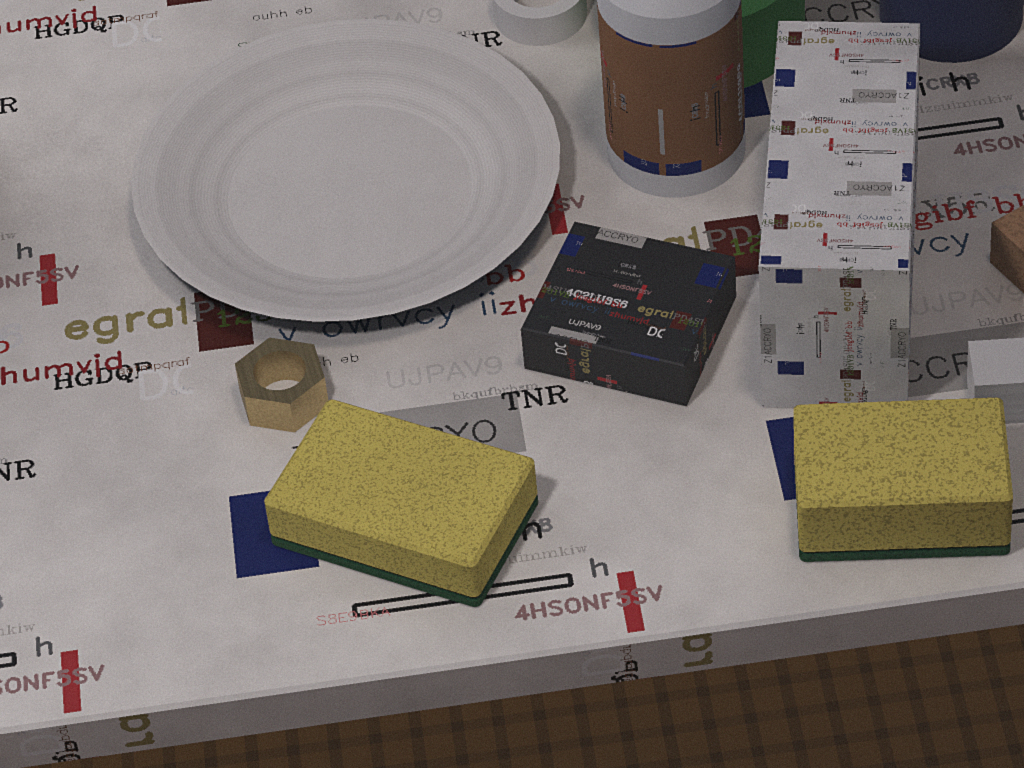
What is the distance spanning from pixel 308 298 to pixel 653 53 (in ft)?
0.66

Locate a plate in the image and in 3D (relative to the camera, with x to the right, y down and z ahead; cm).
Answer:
(345, 170), at (-8.3, -10.6, 180.7)

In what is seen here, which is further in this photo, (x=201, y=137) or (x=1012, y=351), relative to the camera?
(x=201, y=137)

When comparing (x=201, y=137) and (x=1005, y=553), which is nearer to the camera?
(x=1005, y=553)

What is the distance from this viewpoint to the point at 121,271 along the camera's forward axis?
177.6cm

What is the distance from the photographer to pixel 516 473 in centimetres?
163.0

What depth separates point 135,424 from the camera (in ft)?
5.60

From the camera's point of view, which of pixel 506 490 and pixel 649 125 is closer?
pixel 506 490

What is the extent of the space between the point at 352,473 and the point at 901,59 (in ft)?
1.07

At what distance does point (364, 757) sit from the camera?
2.59 m

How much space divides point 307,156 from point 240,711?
0.34 metres

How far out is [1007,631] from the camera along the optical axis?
2.62 metres

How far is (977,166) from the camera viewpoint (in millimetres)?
1784

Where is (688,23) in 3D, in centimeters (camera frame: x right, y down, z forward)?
(8.3, -16.9, 170.0)

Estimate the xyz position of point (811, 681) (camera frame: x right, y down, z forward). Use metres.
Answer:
(0.215, 0.213, 2.604)

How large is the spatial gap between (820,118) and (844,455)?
0.17 meters

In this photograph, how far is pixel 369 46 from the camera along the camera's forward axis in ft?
6.06

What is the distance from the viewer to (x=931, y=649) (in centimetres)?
261.5
